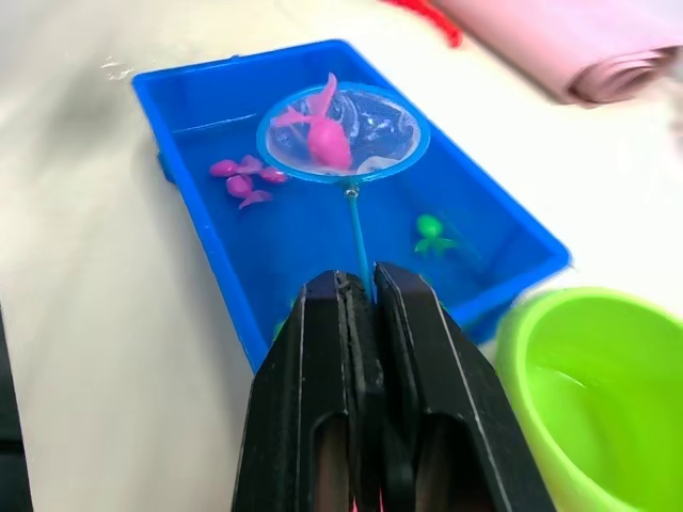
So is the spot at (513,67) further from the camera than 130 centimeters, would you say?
No
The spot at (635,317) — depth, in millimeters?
Estimated at 212 millimeters.
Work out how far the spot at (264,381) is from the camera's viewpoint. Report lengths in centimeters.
Its depth is about 6.3 centimeters.
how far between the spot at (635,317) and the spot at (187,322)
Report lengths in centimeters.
They're about 26.5 centimeters apart.
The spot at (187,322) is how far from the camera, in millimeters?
Its depth is about 283 millimeters.
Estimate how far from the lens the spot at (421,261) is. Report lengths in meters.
0.295 meters from the camera.
